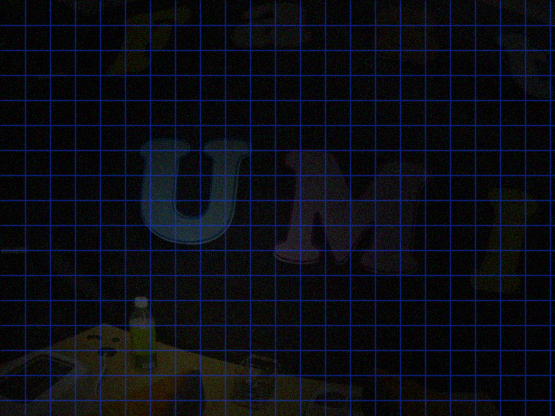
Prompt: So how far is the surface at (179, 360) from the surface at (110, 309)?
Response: ~33.4 centimetres.

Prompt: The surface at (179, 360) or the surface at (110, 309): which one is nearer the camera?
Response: The surface at (179, 360).

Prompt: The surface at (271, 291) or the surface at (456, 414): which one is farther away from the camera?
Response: The surface at (271, 291).

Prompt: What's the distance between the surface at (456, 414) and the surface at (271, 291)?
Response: ~73.5 centimetres.

